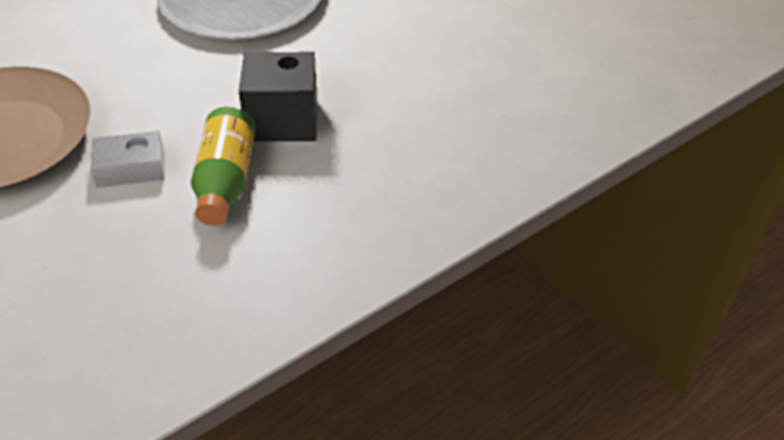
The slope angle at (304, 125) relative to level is 90°.
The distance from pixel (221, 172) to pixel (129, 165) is 0.107 m.
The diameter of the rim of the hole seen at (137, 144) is 0.023 m.
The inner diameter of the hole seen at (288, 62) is 0.023 m.
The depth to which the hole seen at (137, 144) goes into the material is 0.006 m.
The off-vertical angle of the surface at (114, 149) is 90°.
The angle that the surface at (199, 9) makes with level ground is 0°.
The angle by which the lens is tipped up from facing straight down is 43°.
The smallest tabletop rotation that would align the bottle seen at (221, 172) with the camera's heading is 0°.
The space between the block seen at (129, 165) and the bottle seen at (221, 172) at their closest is 0.036 m.
